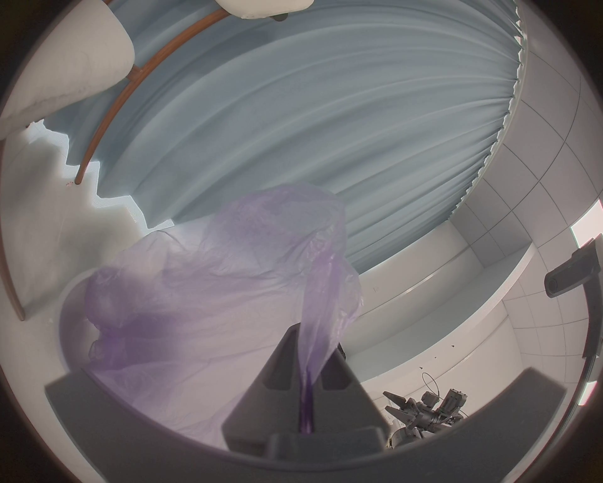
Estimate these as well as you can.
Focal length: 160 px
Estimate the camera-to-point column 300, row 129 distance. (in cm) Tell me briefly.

Roughly 50 cm from the viewpoint.

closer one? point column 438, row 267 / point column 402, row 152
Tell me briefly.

Point column 402, row 152, it seems.

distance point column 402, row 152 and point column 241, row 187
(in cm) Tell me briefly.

Approximately 78 cm.

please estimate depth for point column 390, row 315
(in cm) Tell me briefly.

Somewhere near 208 cm.

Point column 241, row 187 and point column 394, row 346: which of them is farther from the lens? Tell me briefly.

I'd go with point column 394, row 346.

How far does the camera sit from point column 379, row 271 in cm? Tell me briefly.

Its depth is about 232 cm.

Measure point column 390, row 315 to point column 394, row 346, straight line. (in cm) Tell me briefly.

49 cm or so.

